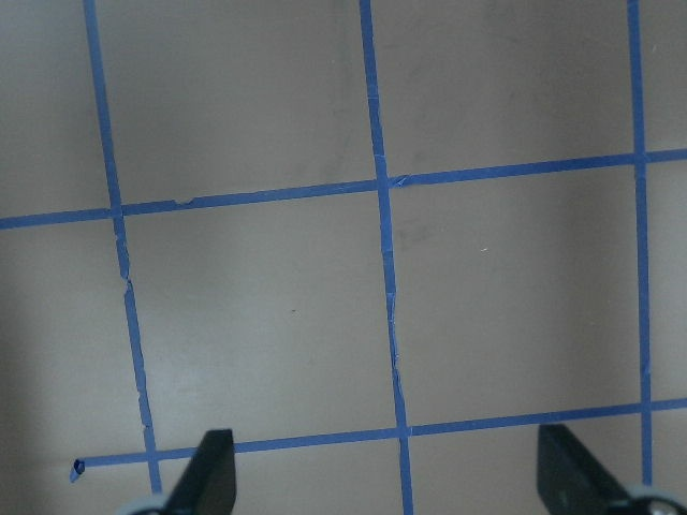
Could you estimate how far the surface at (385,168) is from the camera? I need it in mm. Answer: 452 mm.
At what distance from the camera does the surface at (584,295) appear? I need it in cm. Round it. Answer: 47 cm.
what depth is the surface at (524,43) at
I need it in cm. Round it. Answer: 44 cm.
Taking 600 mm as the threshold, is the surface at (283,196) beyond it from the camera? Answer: Nope.
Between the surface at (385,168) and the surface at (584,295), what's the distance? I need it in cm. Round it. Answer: 22 cm.
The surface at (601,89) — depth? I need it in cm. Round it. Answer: 44 cm.
